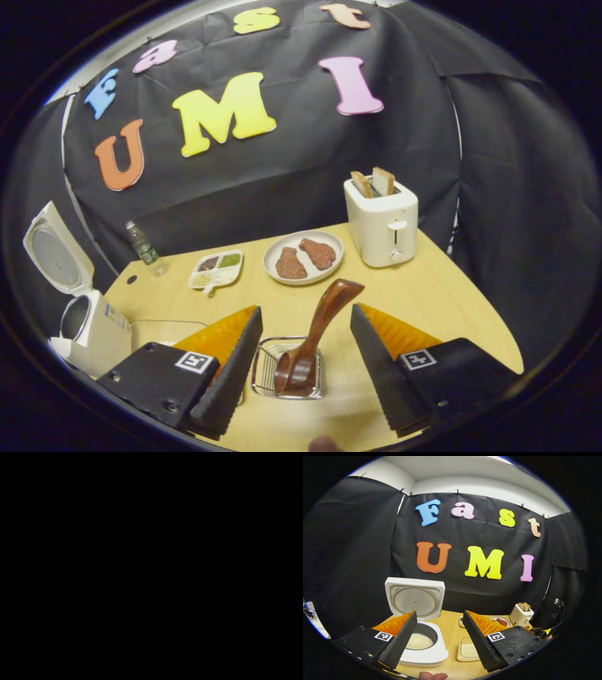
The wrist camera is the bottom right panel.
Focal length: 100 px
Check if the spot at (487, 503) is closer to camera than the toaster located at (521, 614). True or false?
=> False
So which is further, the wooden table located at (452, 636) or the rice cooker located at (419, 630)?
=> wooden table
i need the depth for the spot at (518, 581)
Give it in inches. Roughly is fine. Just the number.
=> 30
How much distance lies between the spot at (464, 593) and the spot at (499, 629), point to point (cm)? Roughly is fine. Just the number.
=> 77
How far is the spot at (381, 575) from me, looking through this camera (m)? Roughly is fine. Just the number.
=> 0.72
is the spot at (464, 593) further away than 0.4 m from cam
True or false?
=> True
